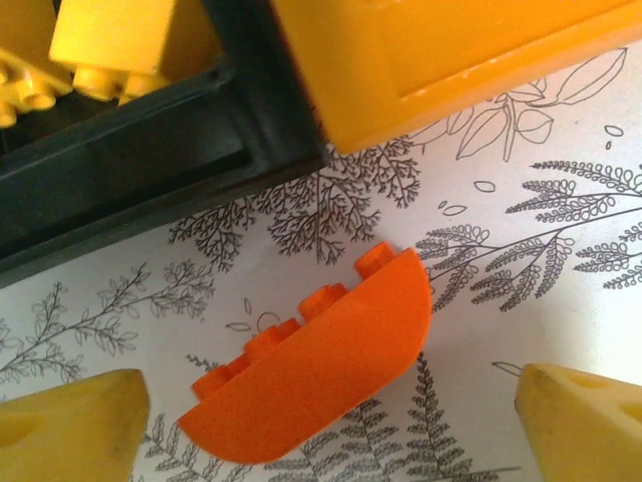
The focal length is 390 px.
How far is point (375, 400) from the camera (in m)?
0.11
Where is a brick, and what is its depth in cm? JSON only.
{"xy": [316, 377], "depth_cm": 7.9}
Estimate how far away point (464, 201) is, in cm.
10.6
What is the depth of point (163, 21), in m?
0.09
